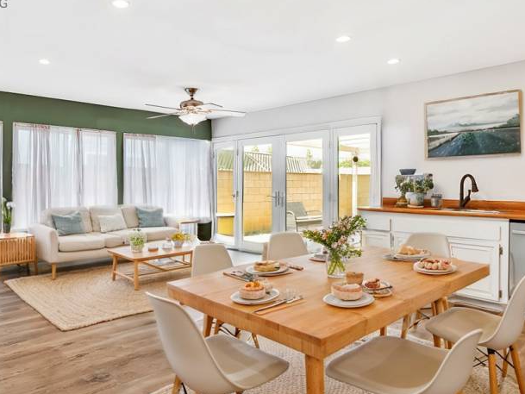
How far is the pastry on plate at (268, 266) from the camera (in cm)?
238.5
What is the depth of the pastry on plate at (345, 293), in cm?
176.0
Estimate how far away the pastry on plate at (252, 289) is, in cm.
180.5
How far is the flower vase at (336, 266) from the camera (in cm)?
225.2
